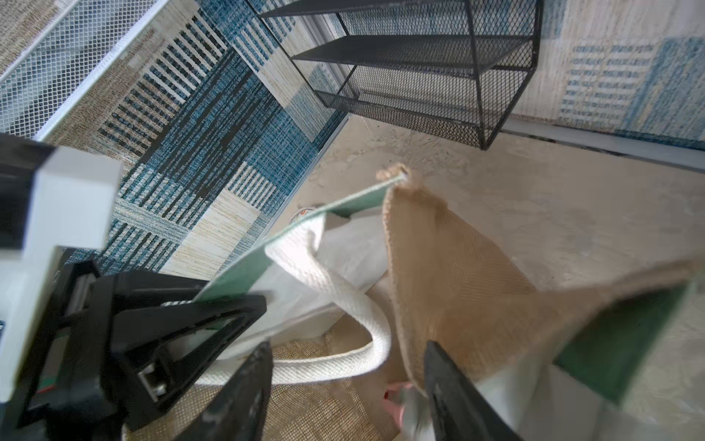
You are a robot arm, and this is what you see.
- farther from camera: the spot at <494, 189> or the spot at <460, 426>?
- the spot at <494, 189>
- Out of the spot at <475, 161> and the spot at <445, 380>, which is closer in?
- the spot at <445, 380>
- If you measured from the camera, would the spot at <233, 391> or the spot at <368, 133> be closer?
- the spot at <233, 391>
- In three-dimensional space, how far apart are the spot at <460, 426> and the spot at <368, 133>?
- about 21.0 inches
